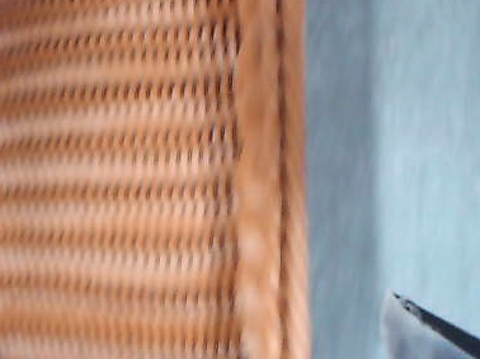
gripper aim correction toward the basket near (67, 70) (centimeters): left by 6, up by 3
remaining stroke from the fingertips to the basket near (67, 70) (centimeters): 15
